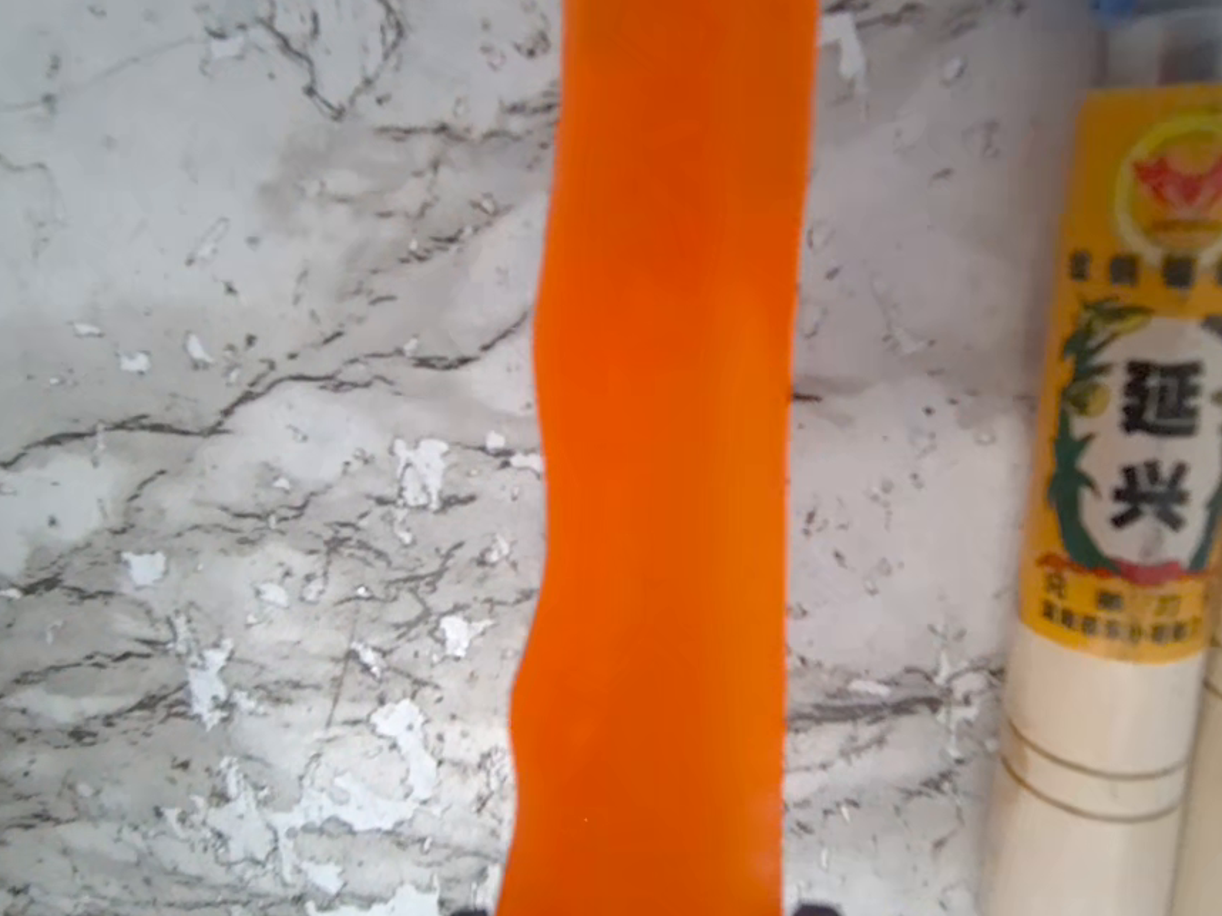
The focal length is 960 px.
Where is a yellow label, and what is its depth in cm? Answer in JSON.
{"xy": [1172, 148], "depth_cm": 10.4}
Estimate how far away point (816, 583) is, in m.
0.14
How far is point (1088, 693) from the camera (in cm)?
12.1
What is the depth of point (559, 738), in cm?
8.1
